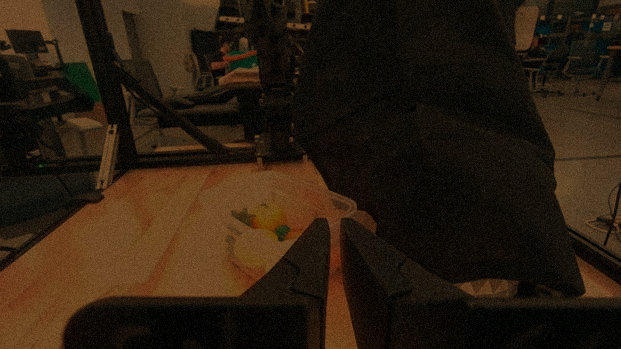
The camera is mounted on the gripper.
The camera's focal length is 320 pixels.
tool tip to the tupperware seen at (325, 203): 265 mm
